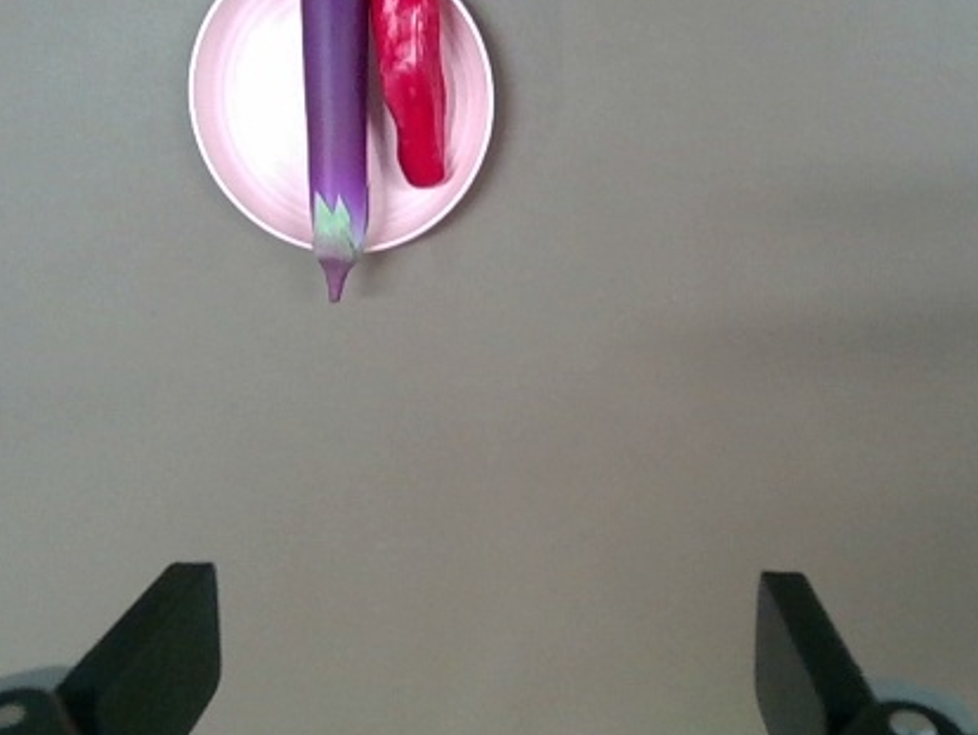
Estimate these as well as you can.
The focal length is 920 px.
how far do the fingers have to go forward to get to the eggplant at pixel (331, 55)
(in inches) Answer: 15.6 inches
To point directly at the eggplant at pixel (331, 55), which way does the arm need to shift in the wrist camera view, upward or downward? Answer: Up
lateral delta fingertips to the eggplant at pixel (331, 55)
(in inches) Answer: Left by 4.6 inches
